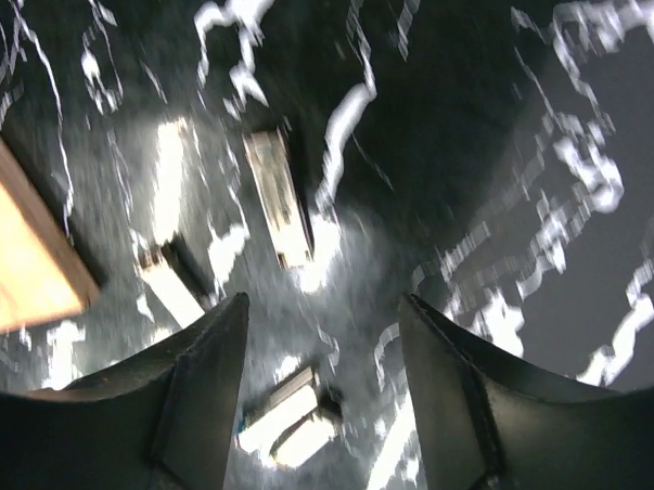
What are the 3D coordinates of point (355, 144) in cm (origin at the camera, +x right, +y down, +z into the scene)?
(1.0, -3.7, 15.6)

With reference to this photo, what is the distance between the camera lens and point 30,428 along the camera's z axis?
4.5 cm

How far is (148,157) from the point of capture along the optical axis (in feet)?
0.541

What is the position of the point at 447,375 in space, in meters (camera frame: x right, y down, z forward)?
(0.025, 0.027, 0.089)

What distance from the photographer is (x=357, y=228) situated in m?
0.171

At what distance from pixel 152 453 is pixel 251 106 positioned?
0.390ft

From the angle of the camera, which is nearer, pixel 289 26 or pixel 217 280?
pixel 289 26

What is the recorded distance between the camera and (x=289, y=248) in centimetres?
17.2

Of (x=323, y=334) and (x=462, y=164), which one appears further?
(x=323, y=334)

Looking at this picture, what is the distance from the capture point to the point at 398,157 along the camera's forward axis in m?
0.157

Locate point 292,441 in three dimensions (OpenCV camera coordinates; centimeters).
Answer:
(-1.8, 10.4, 22.2)

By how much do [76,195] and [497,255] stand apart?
0.573 ft

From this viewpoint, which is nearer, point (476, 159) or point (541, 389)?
point (541, 389)

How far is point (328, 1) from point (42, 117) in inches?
4.56

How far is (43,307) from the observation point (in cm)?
18.9

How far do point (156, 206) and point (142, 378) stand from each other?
113 millimetres

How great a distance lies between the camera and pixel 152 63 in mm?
149

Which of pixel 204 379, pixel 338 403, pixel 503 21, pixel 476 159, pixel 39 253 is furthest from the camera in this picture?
pixel 338 403

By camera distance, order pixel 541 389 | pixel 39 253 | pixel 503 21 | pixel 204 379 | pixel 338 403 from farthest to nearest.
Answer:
pixel 338 403
pixel 39 253
pixel 503 21
pixel 204 379
pixel 541 389

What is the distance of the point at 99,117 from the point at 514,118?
15.1 cm

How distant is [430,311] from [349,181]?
6.3 centimetres

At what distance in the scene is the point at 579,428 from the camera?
48 mm

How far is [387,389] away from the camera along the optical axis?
21.0cm
